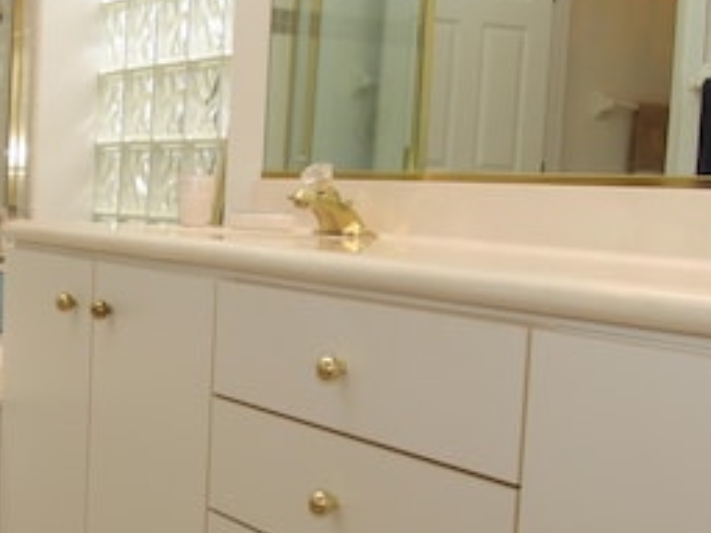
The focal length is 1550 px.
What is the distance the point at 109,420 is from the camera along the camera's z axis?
2205 millimetres

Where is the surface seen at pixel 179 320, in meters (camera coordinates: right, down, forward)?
(-0.23, 0.07, 2.01)

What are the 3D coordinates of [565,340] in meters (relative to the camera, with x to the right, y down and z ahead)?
(0.18, 0.06, 1.35)

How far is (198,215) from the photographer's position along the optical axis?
9.53 ft

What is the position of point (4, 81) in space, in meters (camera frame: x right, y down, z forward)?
(-0.87, -0.46, 3.83)

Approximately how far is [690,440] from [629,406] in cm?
8

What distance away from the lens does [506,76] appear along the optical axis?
2.21 meters

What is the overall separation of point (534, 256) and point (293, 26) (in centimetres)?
90

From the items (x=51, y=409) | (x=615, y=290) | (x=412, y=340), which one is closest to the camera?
(x=615, y=290)

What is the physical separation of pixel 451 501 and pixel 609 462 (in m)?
0.23

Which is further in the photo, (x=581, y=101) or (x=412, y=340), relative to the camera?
(x=581, y=101)

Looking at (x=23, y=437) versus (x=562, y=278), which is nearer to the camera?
(x=562, y=278)

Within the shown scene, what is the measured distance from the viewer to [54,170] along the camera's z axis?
3675mm

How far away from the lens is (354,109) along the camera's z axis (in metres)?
2.58

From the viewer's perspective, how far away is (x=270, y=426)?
5.90 ft

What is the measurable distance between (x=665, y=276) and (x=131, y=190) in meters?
1.88

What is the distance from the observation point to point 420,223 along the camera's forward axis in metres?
2.39

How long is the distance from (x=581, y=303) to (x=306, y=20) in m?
1.52

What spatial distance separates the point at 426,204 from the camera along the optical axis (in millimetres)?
2377

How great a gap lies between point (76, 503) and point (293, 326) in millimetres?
723

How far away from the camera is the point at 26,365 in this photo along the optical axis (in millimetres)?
2515

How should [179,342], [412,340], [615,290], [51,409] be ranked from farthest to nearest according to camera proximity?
[51,409], [179,342], [412,340], [615,290]

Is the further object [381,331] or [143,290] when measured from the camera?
[143,290]
